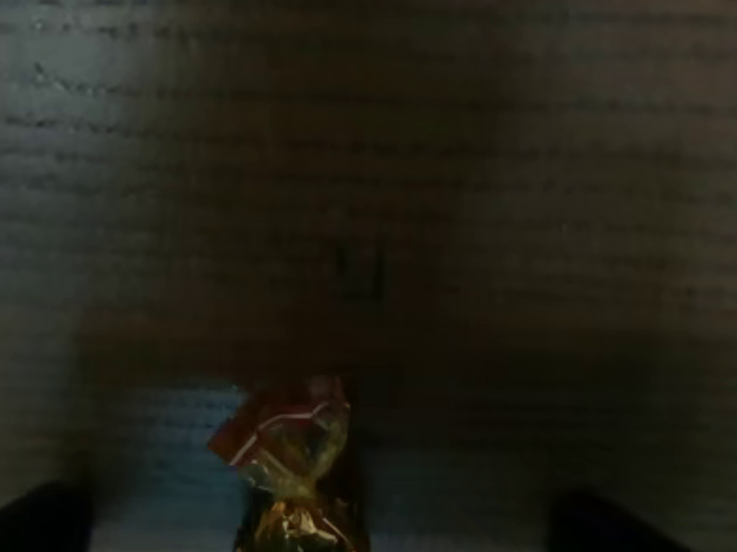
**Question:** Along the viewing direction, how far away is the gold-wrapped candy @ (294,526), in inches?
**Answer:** Its depth is about 3.1 in.

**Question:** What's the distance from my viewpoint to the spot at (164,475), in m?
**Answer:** Depth: 0.089 m.

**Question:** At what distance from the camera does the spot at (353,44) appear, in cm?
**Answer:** Maybe 7.1 cm.

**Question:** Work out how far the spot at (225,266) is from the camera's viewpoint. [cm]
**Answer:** About 7.9 cm.

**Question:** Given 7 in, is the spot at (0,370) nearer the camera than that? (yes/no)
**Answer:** yes

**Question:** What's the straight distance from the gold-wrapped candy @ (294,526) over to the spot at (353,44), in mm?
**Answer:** They're about 60 mm apart.

